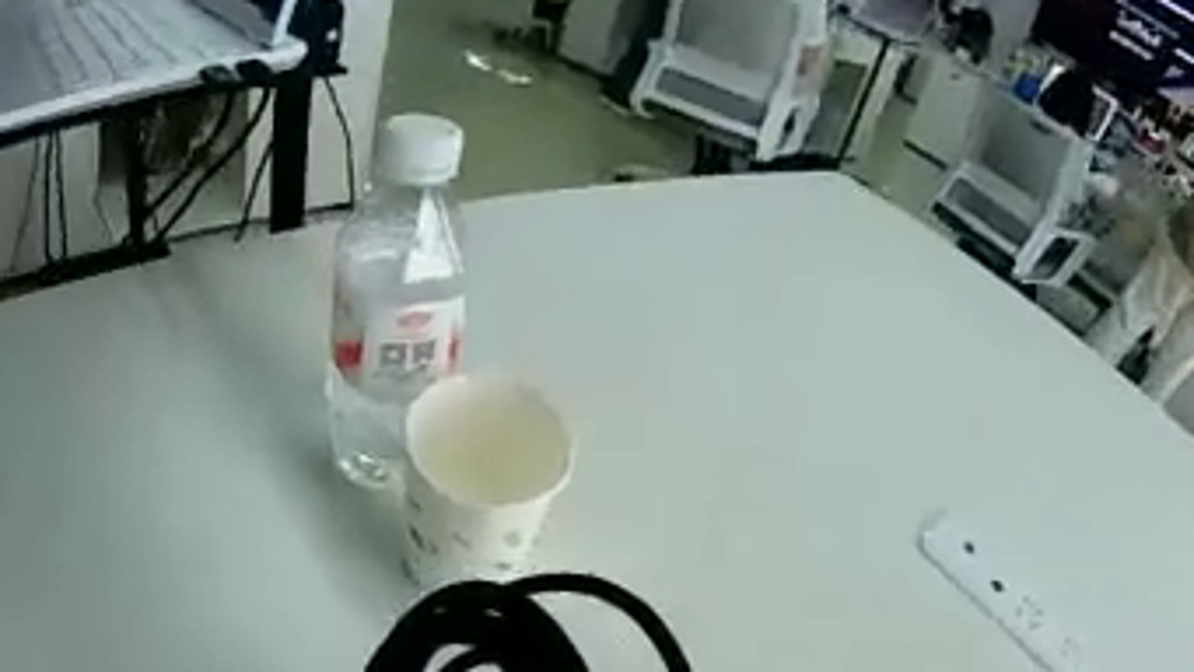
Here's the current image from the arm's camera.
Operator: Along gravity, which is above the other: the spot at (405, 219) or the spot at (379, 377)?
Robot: The spot at (405, 219)
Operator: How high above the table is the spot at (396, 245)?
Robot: Roughly 13.2 centimetres
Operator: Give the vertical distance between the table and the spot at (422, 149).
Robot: Roughly 17.1 centimetres
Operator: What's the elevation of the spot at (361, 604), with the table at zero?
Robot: Roughly 0.0 centimetres
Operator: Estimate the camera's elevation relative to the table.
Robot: Roughly 27.5 centimetres
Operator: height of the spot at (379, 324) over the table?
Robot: Roughly 10.1 centimetres
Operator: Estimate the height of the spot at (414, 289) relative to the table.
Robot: Roughly 11.6 centimetres
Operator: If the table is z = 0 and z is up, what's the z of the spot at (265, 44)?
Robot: Roughly 15.4 centimetres
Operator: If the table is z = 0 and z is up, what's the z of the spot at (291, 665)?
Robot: Roughly 0.0 centimetres
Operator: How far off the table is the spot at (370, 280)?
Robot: Roughly 11.6 centimetres
